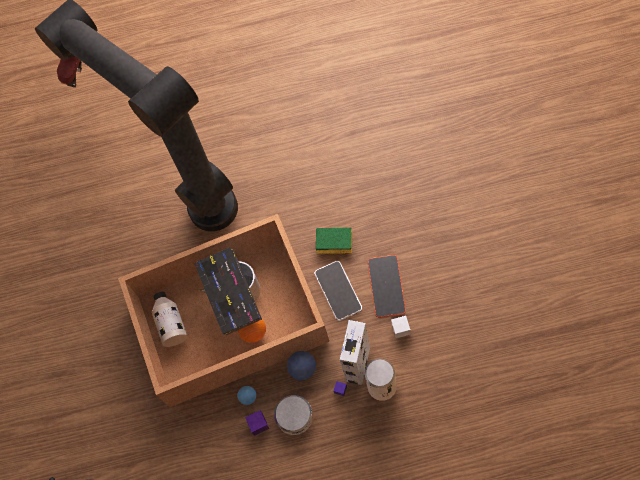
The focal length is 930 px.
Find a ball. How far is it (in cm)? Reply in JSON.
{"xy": [246, 395], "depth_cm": 209.2}
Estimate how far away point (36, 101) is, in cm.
252.2
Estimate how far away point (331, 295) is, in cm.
220.2
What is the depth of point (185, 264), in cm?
219.7
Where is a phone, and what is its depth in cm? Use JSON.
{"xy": [338, 291], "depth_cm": 220.4}
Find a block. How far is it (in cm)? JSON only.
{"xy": [400, 327], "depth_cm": 212.4}
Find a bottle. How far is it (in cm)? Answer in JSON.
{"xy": [168, 321], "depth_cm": 216.0}
